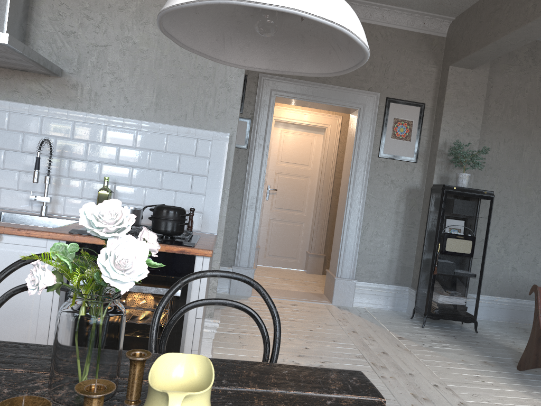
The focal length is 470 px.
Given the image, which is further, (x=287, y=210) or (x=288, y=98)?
(x=287, y=210)

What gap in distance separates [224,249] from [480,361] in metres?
2.71

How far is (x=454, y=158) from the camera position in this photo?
504 cm

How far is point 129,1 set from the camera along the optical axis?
2970 millimetres

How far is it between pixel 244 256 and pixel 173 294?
366cm

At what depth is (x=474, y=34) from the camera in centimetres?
461

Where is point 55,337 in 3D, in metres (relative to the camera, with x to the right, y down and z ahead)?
(-0.46, 0.26, 0.92)

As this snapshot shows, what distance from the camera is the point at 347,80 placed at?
16.9 feet

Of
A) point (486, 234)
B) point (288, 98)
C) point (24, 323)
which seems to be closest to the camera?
point (24, 323)

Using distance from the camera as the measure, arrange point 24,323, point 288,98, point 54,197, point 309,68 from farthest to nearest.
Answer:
1. point 288,98
2. point 54,197
3. point 24,323
4. point 309,68

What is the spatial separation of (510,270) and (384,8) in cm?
333

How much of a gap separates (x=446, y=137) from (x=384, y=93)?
825 millimetres

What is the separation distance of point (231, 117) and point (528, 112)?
13.0 ft

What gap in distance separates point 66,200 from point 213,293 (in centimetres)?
110

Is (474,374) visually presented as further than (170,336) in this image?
Yes

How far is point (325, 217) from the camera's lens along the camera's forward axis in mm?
7036

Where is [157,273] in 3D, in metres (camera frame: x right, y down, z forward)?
(-0.66, 0.35, 2.32)

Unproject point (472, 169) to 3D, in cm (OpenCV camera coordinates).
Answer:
(201, -37, 518)

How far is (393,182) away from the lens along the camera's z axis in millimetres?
5282

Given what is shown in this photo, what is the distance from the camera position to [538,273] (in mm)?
5550

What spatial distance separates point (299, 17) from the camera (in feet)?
3.02

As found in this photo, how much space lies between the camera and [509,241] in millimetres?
5486

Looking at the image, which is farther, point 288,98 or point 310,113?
point 310,113
